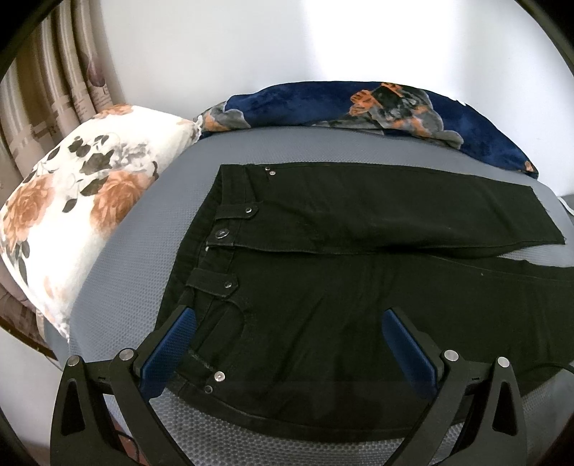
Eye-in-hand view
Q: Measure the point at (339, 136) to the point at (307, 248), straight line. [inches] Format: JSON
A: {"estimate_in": 12.6}
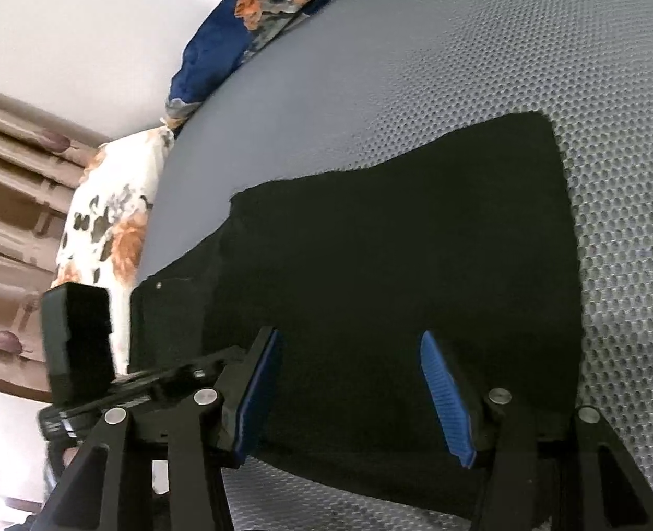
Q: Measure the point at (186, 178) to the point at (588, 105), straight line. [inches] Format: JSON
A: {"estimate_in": 22.2}
